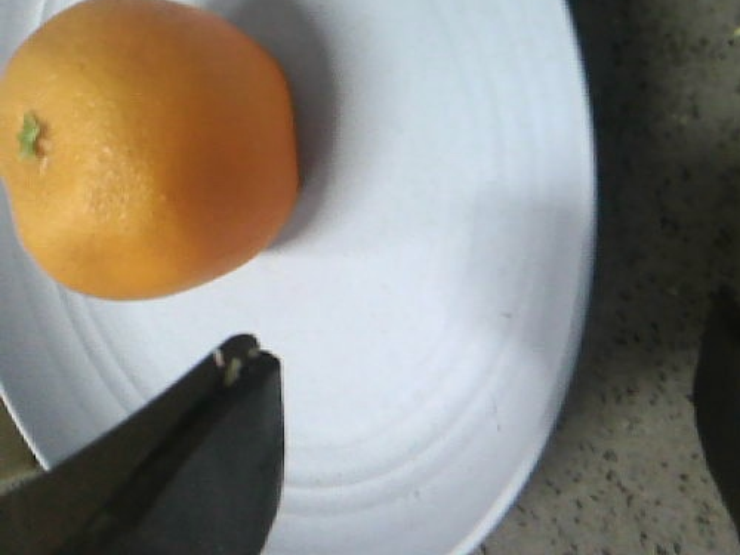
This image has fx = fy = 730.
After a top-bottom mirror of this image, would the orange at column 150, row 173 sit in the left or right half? Left.
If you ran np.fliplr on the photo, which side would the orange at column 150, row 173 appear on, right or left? Right.
